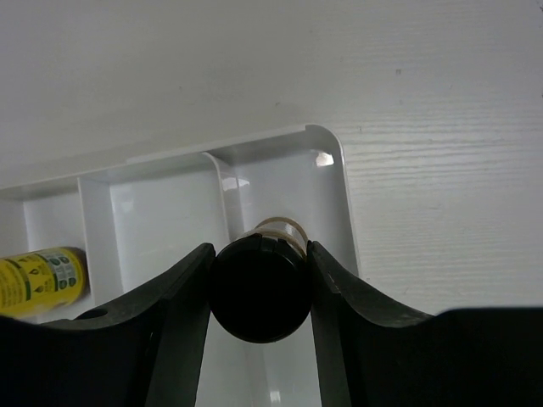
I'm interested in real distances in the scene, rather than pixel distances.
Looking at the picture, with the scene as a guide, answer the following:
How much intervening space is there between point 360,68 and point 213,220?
0.494 feet

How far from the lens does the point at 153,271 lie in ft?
0.82

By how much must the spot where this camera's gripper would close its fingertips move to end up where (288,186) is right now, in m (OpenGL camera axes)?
(0.016, 0.033, -0.088)

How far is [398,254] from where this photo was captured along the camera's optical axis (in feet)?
0.74

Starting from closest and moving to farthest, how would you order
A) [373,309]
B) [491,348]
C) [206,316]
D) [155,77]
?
[491,348] < [373,309] < [206,316] < [155,77]

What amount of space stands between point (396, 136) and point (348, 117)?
0.116 ft

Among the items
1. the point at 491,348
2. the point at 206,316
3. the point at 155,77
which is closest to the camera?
the point at 491,348

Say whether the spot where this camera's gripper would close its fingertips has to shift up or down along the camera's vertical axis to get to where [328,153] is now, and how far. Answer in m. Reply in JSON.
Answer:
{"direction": "up", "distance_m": 0.055}

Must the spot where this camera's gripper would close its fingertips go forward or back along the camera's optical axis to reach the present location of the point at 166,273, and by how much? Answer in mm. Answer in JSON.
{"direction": "back", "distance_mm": 43}

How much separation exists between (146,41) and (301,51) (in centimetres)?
12.3

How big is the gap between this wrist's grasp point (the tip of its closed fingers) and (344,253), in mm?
98

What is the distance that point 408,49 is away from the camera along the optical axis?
23.0 cm

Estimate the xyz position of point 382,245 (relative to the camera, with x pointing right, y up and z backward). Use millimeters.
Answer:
(74, -27, -228)

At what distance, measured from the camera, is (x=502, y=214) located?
0.711 feet

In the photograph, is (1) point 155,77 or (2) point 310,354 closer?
(2) point 310,354

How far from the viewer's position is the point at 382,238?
0.23m

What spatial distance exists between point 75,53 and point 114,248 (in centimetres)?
16.3

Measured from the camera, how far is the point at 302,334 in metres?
0.23

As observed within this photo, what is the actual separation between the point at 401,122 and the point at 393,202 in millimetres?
55

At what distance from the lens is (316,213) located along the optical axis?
0.23 meters

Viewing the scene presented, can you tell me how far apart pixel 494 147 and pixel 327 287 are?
0.19 metres

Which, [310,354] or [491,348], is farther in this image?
[310,354]

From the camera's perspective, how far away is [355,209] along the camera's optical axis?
9.10 inches

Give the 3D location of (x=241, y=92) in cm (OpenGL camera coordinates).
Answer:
(-2.3, 8.4, -24.7)

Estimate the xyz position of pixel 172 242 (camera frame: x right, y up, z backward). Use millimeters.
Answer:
(-75, -27, -249)

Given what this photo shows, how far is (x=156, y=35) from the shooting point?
26.0cm

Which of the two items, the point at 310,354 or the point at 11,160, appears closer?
the point at 310,354
